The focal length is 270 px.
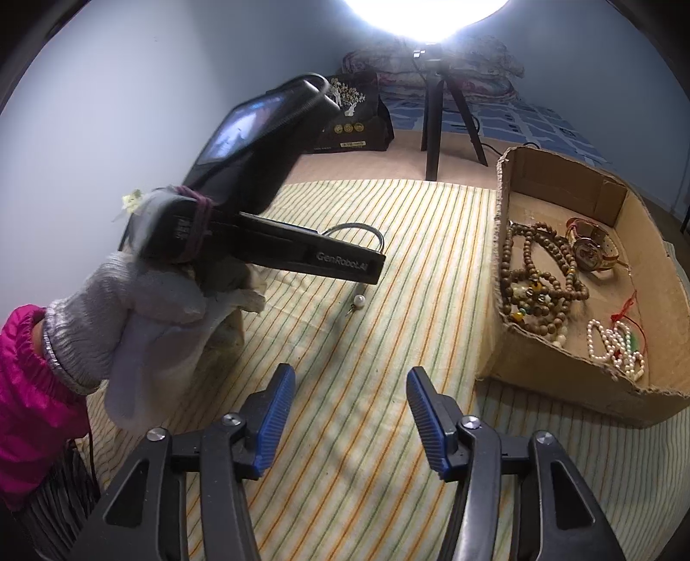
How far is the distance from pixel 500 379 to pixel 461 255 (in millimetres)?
120

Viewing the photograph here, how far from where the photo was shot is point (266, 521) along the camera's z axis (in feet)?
0.357

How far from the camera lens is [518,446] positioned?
0.062m

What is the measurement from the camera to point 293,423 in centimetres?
14.9

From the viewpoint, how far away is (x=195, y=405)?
16.5 cm

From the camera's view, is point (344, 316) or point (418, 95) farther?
point (418, 95)

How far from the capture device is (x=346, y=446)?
0.135m

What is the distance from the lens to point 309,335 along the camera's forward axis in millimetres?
189

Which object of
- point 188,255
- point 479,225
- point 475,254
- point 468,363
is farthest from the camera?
point 479,225

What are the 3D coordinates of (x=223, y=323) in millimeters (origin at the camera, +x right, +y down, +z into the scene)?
(-73, 14, 142)

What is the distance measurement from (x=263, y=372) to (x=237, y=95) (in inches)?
30.15

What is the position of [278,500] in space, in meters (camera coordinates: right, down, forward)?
(-0.040, 0.117, 0.118)

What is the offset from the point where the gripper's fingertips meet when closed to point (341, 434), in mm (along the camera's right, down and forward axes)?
(-5, 42, 11)

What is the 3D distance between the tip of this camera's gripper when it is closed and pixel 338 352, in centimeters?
4.7

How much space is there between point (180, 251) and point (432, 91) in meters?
0.348

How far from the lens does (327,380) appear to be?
6.46 inches

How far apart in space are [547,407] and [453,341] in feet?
0.262

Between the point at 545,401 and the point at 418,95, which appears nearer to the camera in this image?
the point at 545,401

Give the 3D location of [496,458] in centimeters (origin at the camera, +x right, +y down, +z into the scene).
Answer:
(4.1, 4.4, 5.5)

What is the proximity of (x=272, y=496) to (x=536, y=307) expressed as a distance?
205 millimetres

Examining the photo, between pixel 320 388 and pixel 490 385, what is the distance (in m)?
0.107

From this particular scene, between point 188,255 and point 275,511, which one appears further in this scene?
point 275,511

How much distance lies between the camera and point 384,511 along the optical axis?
10.7cm

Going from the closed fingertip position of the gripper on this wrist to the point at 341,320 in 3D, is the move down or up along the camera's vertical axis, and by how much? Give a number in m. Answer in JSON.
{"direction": "up", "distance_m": 0.022}

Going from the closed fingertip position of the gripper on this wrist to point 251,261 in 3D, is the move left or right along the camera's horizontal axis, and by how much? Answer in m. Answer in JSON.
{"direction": "left", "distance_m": 0.044}

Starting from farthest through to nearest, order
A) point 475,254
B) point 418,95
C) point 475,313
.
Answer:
point 418,95
point 475,254
point 475,313

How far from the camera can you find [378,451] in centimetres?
13.0
